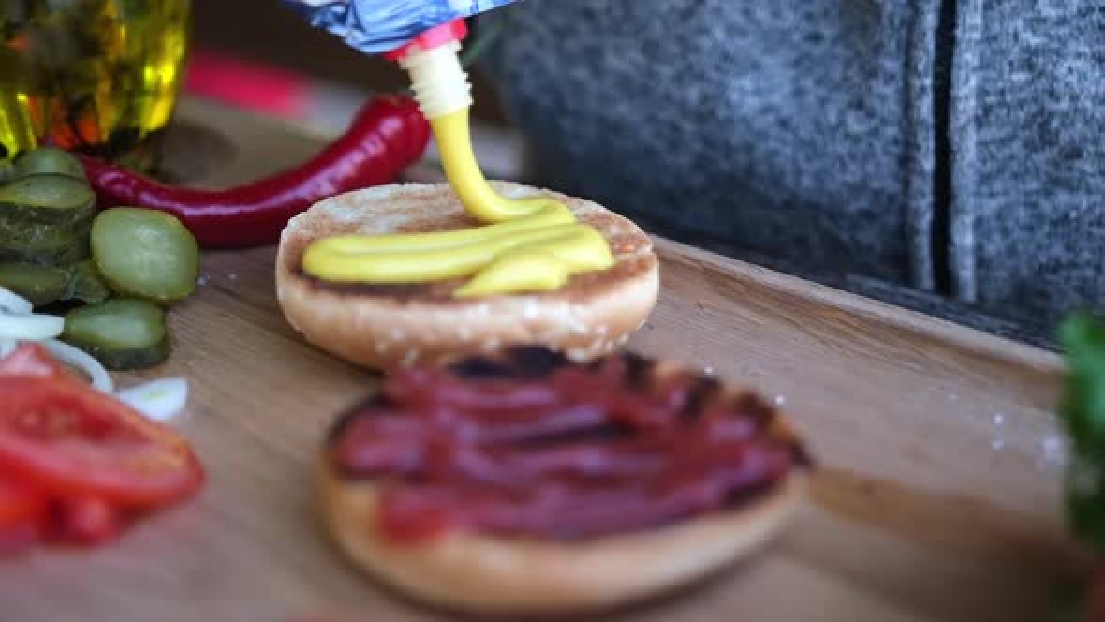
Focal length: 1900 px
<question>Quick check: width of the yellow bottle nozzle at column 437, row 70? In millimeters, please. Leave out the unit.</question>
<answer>15</answer>
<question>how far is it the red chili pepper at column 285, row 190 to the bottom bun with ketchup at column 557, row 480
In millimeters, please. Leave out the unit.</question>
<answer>226</answer>
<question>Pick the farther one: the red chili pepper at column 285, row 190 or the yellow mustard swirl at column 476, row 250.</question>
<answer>red chili pepper</answer>
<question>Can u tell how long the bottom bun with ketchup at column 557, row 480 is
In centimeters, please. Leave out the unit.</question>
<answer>10.6</answer>
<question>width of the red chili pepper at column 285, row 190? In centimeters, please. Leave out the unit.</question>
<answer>2.0</answer>
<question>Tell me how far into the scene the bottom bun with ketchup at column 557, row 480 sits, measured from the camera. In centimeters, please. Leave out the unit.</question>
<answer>40.9</answer>
